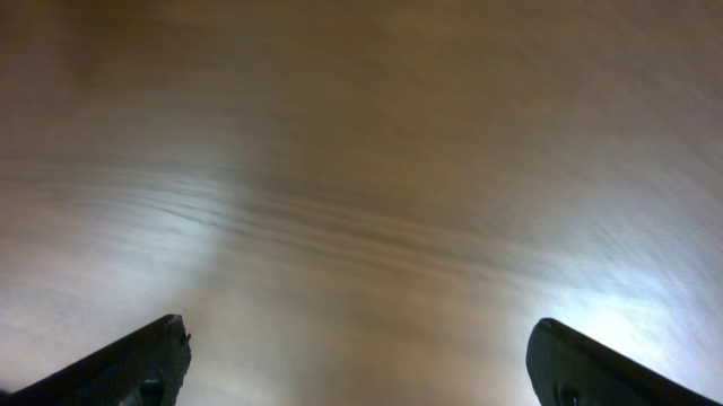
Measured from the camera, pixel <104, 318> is 0.36 m away.
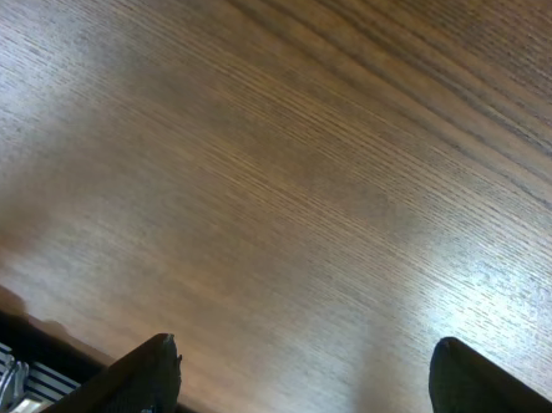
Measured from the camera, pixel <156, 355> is 0.08 m away.
